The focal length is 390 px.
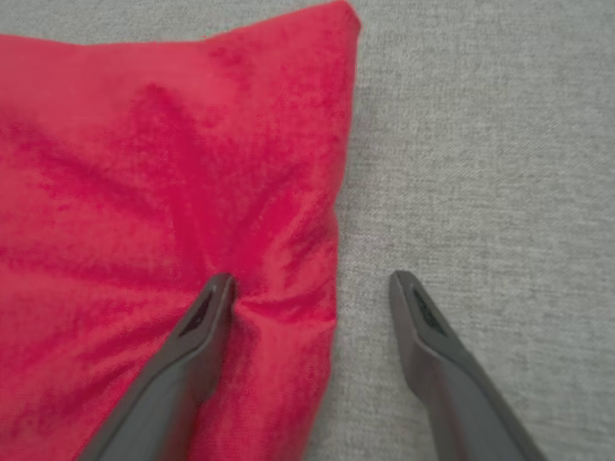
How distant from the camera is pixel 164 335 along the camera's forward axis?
95 millimetres

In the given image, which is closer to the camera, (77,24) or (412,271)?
(412,271)

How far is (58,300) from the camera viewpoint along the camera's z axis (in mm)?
96

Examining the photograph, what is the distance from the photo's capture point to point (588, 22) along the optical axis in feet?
0.431

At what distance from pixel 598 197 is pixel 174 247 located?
0.370ft

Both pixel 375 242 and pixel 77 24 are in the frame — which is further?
pixel 77 24

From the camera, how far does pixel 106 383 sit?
0.296 ft

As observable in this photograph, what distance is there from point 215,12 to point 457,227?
143 millimetres

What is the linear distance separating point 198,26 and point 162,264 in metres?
0.118

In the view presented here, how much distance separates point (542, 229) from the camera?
9.8 cm

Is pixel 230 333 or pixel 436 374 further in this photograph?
pixel 230 333

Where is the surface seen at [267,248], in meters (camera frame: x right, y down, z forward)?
(-0.010, 0.005, 0.097)

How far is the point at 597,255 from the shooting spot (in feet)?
0.308

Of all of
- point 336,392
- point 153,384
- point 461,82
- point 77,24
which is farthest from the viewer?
point 77,24

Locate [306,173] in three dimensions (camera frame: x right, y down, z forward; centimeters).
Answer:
(0.0, -1.4, 9.5)

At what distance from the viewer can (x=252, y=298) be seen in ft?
0.308

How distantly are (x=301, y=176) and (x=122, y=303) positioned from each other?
55 mm

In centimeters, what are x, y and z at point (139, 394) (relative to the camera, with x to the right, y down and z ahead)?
(-3.0, 2.9, 6.8)

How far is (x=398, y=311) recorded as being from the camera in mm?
90

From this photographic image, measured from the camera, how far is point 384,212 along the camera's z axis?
0.348 feet

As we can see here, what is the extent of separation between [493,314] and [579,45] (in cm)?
10.1

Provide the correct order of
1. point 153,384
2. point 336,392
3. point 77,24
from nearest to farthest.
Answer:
1. point 153,384
2. point 336,392
3. point 77,24

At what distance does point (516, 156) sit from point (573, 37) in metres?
0.059
